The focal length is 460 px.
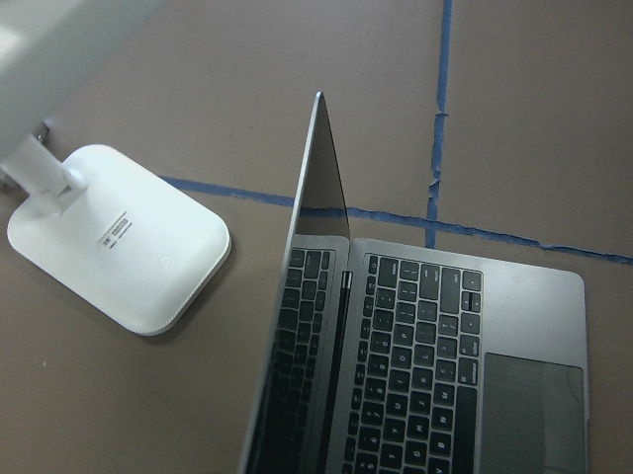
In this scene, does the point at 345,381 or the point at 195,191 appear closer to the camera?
the point at 345,381

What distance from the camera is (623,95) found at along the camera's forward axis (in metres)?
0.493

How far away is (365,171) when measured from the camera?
0.445 metres

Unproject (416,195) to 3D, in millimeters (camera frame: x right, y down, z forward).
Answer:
(95, -43, 439)

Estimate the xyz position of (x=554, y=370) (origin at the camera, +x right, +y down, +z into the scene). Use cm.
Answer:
(20.0, 11.1, 38.7)

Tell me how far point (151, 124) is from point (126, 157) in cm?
5.0

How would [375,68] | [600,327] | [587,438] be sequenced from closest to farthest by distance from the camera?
[587,438] < [600,327] < [375,68]

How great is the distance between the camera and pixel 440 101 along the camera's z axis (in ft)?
1.568

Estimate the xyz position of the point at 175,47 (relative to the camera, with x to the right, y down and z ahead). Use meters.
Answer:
(-0.149, -0.202, 0.484)

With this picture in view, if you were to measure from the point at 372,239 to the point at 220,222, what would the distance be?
0.450ft

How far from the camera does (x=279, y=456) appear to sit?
209 millimetres

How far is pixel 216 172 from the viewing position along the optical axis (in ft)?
1.434

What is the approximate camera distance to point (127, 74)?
0.469 metres

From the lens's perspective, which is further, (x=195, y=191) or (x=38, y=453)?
(x=195, y=191)

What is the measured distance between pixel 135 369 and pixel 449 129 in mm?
367

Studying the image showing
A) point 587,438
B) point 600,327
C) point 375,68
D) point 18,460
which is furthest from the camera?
point 375,68

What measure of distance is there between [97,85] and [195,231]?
0.200m

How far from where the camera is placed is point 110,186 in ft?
1.327

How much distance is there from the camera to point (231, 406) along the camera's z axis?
0.366 metres

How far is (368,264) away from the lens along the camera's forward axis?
408 mm

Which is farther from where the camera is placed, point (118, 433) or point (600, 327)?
point (600, 327)

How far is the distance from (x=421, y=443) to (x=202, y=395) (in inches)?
6.99

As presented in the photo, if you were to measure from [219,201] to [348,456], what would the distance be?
0.244 m
